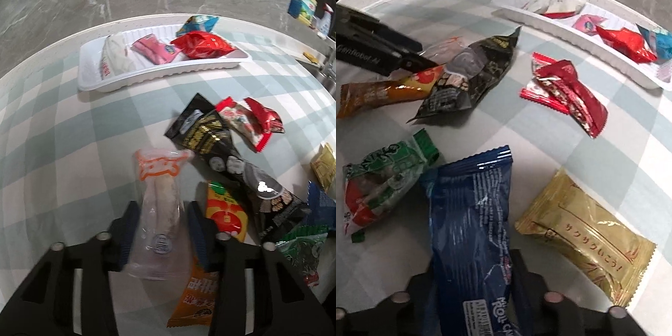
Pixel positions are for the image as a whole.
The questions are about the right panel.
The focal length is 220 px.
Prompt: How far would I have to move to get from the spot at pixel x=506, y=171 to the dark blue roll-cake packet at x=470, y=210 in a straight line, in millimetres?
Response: 31 millimetres.

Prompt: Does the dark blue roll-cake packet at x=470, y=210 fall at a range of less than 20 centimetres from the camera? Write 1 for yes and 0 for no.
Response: 1

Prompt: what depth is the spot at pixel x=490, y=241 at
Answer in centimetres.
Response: 10.1 centimetres.

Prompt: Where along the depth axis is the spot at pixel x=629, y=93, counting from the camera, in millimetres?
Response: 224 millimetres.

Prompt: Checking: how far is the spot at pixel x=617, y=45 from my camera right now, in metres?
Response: 0.216 metres.

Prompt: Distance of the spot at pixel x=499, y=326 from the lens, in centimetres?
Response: 7.9 centimetres.

